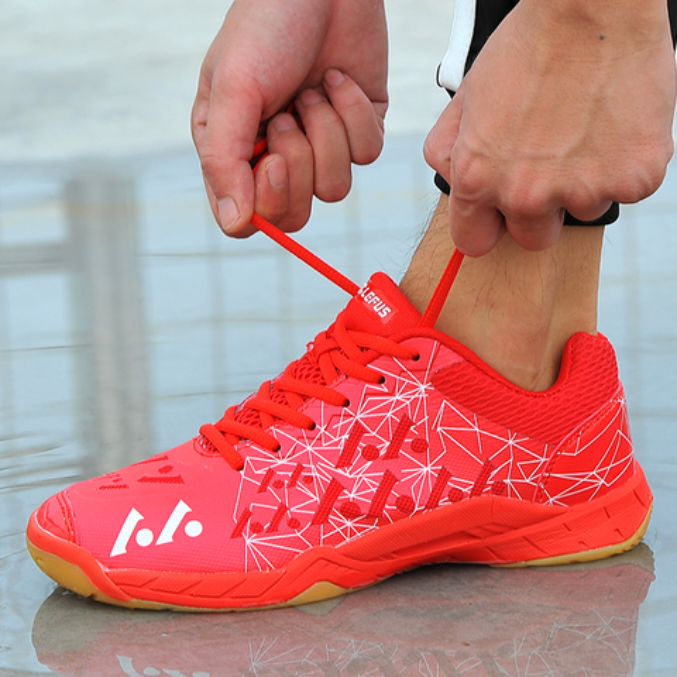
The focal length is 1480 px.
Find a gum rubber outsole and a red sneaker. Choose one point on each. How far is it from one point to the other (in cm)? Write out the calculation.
Gum rubber outsole: pixel (370, 554), depth ≈ 67.1 cm
Red sneaker: pixel (358, 473), depth ≈ 67.6 cm
Gap in the image plane ≈ 3.7 cm
Depth gap = 67.6 - 67.1 = 0.5 cm
Total distance = √(gap in the image plane² + depth gap²) = √(3.7² + 0.5²) = 3.7 cm
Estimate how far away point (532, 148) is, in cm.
59.7
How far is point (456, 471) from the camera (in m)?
0.678
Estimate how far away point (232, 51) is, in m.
0.731
